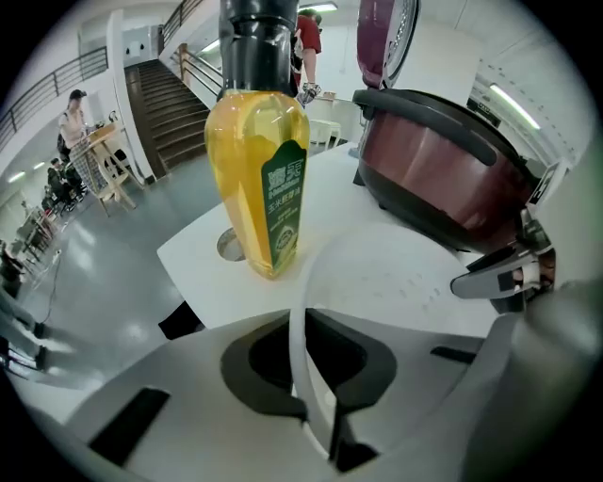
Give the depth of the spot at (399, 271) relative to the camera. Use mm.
155 mm
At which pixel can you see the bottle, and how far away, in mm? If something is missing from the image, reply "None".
(260, 179), 69 mm
